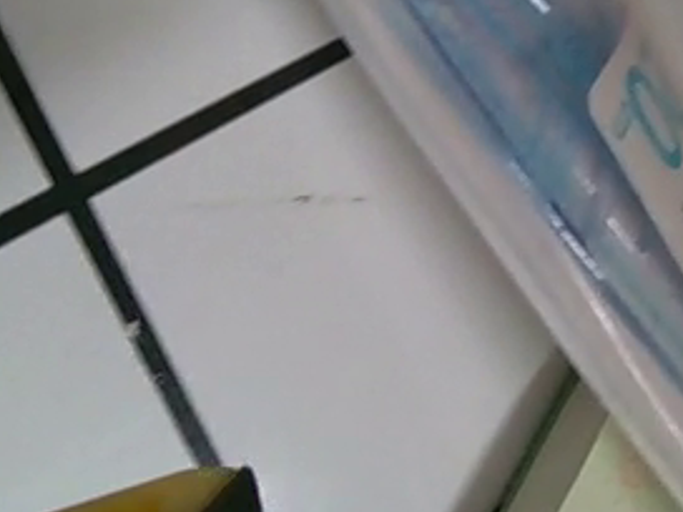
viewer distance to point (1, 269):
14.2 centimetres
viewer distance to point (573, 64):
19.2 centimetres
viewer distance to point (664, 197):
20.3 centimetres
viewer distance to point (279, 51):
16.7 centimetres
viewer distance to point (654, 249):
19.9 centimetres
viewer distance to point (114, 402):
15.3 centimetres
